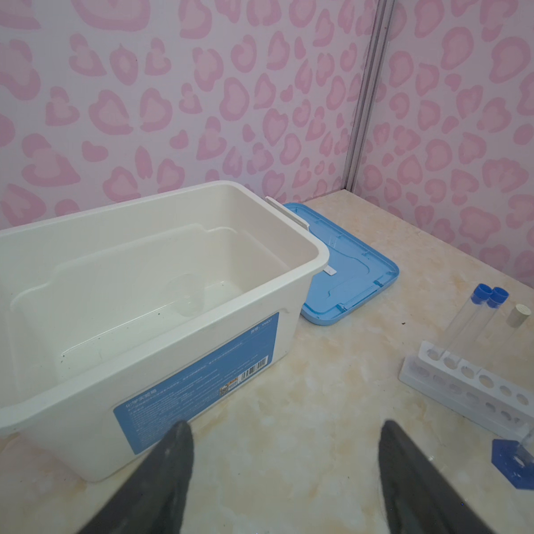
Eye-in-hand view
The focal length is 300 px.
(1) On which side of the gripper does the test tube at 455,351 appear in the picture, right or left?
Solution: Right.
(2) Would the white bin at 105,303 be too far for the gripper if its fingertips can move just 17 centimetres?
Solution: Yes.
(3) Getting the cap at 482,292 to the white bin at 105,303 means moving it which way on screen, right or left?
Solution: Left.
